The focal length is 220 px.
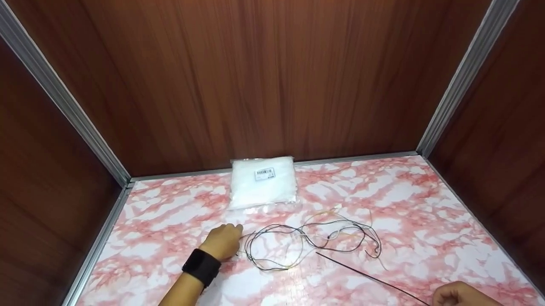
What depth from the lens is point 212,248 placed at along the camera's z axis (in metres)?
0.51

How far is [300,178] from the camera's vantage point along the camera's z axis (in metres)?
0.82

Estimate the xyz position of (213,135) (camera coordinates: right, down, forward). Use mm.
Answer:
(-194, -71, 803)

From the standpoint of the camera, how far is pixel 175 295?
448 millimetres

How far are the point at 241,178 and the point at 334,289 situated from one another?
0.43 m

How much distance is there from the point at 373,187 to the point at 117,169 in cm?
93.4

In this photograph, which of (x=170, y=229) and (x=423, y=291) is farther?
(x=170, y=229)

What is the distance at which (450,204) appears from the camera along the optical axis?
0.70m

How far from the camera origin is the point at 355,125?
82.1 centimetres

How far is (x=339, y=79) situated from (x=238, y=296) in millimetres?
668

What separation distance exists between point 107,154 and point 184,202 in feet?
1.08

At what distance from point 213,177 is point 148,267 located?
1.138 feet

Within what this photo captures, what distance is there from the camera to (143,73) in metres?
0.64

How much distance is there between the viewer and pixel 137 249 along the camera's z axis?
25.78 inches

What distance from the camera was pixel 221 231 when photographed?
1.874 feet

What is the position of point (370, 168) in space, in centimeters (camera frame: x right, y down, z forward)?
(38.1, 5.0, 83.4)

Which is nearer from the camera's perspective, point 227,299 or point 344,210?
point 227,299

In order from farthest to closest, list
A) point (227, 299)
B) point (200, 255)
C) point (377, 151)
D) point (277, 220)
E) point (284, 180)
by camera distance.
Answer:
point (377, 151)
point (284, 180)
point (277, 220)
point (227, 299)
point (200, 255)

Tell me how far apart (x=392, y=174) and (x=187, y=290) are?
73.5cm

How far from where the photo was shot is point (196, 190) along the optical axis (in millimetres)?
807

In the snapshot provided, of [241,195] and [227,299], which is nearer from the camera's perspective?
[227,299]

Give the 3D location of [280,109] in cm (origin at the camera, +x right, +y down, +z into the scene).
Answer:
(4.3, -15.2, 75.5)

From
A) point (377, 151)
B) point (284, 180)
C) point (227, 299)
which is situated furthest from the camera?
point (377, 151)
